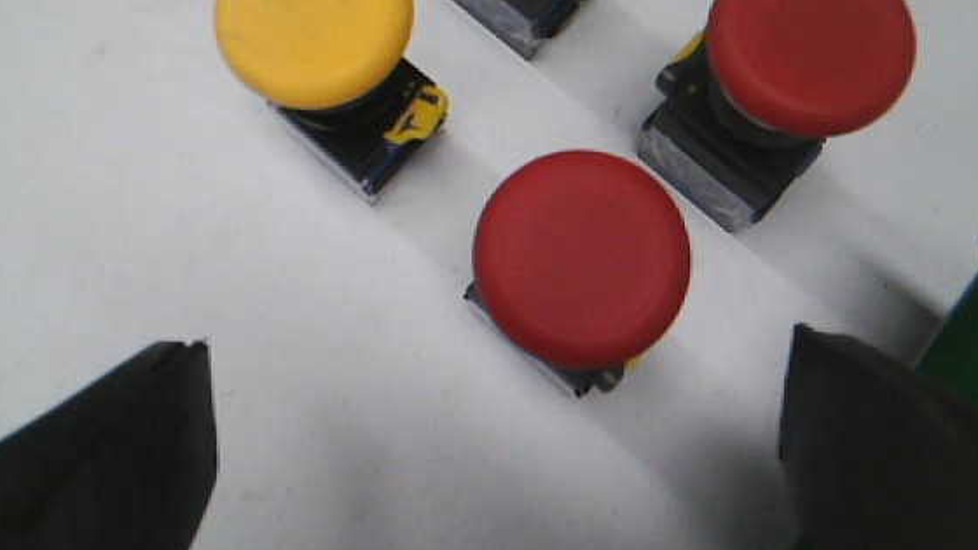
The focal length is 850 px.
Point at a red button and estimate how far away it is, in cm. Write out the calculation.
Position in the image: (578, 245)
Edges: (581, 151), (581, 367)
Apparent span = 367 − 151 = 216 px
Real span ≈ 3.8 cm
Depth = focal length × real span ÷ apparent span = 850 × 3.8 ÷ 216 = 15.0 cm
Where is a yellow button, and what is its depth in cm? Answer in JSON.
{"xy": [315, 7], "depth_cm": 16.4}
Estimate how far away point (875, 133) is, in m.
0.23
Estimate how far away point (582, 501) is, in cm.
20.8
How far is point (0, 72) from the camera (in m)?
0.24
